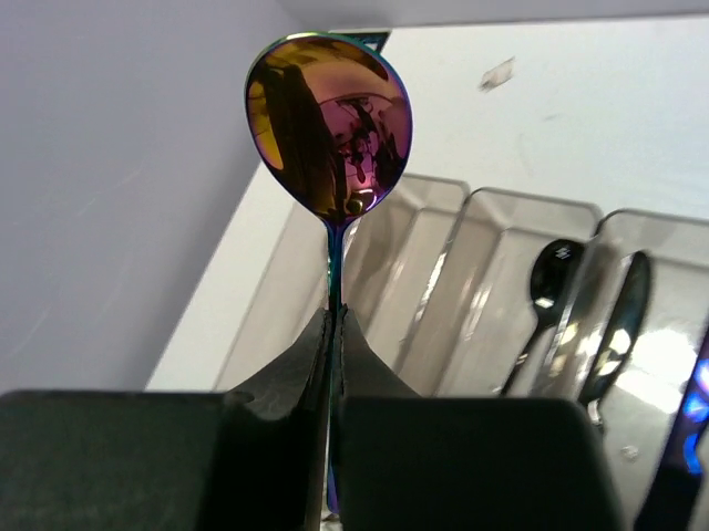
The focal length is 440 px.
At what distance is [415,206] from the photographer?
36.6 cm

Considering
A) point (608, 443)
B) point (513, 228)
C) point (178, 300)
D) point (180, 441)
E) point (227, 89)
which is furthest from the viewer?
point (178, 300)

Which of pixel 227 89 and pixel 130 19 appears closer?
pixel 130 19

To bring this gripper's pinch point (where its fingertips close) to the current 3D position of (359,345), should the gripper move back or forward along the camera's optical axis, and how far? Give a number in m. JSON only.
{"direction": "back", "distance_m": 0.041}

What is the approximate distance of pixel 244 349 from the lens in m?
0.452

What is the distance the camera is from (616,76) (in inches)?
11.72

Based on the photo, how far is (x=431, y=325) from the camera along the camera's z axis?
32.7cm

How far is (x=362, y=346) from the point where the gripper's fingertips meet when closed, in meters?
0.043

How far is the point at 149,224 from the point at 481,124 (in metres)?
0.391

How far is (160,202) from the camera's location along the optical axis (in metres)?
0.516

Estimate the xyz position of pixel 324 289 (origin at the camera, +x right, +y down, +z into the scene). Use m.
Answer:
(-0.028, 0.016, 0.402)

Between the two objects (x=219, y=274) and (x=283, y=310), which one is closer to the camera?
(x=283, y=310)

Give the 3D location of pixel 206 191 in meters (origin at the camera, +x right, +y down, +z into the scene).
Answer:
(-0.188, -0.102, 0.548)

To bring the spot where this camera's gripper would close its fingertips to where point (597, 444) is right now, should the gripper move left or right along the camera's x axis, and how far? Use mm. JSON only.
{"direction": "right", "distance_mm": 25}

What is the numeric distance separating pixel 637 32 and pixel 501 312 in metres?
0.217

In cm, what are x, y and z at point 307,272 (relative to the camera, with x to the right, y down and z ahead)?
(-4.6, 0.0, 42.6)

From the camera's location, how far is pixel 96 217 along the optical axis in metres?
0.476

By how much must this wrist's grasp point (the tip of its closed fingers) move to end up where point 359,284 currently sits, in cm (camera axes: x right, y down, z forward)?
(1.0, -0.6, 23.0)

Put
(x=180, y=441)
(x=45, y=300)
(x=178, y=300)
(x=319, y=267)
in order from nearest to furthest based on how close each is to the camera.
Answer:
(x=180, y=441), (x=319, y=267), (x=45, y=300), (x=178, y=300)

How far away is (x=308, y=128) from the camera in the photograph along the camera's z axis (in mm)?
101

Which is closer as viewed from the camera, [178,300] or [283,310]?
[283,310]

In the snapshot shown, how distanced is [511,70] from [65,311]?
52.2 centimetres

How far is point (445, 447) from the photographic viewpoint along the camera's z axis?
0.031 m

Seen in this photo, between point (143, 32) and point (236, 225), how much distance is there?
223 mm

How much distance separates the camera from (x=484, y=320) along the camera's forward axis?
11.90 inches

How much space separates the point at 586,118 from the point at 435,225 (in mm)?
129

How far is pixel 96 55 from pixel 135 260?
0.729 ft
